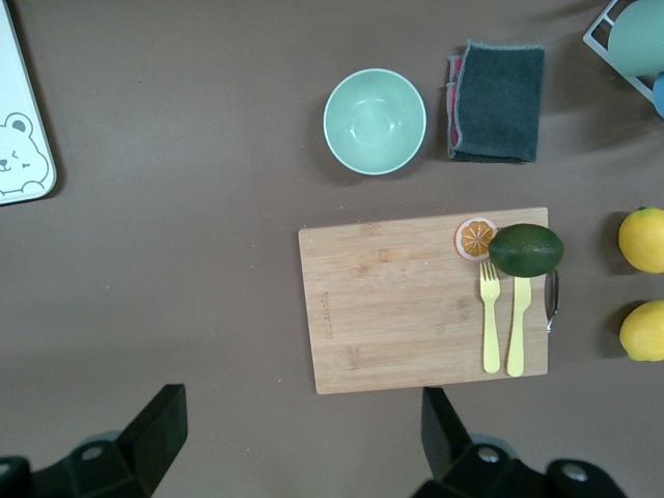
Operator: In this picture, how far from the camera is the cutting board at (x=421, y=301)? Answer in a sentence.
Robot: That's 550 millimeters.
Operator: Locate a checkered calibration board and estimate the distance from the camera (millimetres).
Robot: I don't see the checkered calibration board anywhere in the frame.
